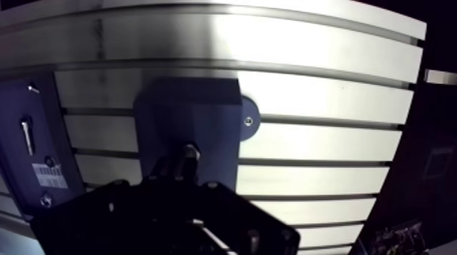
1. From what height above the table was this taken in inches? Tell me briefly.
The lens's height over the table is 9.0 inches.
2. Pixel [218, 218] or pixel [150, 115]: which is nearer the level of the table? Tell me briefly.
The one that's lower is pixel [150, 115].
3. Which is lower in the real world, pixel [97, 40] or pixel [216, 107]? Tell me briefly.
The one that's lower is pixel [97, 40].
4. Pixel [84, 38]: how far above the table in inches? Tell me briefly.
Measured up from the table, pixel [84, 38] is at 0.0 inches.
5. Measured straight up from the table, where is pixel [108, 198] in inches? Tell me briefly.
Relative to the table, the height of pixel [108, 198] is 5.4 inches.
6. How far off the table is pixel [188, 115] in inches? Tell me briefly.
Relative to the table, the height of pixel [188, 115] is 2.7 inches.
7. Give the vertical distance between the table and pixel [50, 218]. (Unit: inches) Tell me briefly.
Measured up from the table, pixel [50, 218] is at 6.3 inches.
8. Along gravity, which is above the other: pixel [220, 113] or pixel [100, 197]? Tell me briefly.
Of pixel [220, 113] and pixel [100, 197], pixel [100, 197] is higher.
